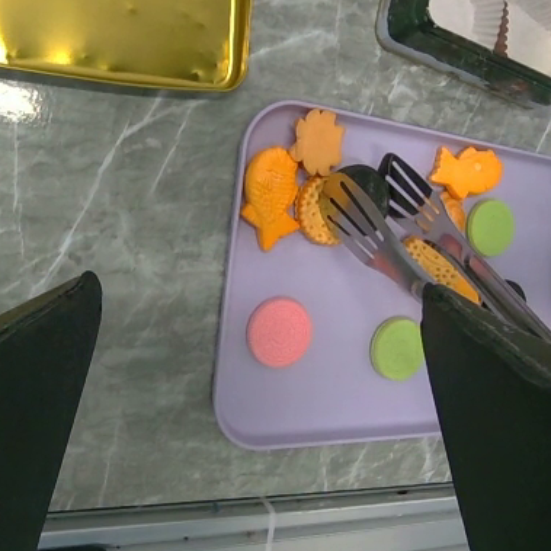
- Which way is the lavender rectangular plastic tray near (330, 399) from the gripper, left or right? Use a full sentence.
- In this image, the lavender rectangular plastic tray near (330, 399) sits on the gripper's right.
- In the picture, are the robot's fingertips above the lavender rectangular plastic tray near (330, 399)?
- Yes.
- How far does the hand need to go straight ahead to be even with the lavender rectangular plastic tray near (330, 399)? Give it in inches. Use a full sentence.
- The along-axis distance from the fingertips to the lavender rectangular plastic tray near (330, 399) works out to 3.0 in.
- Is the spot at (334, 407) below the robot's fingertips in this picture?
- Yes.
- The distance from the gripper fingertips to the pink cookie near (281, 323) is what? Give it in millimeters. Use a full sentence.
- The pink cookie near (281, 323) is located 220 mm from the end effector's fingertips.
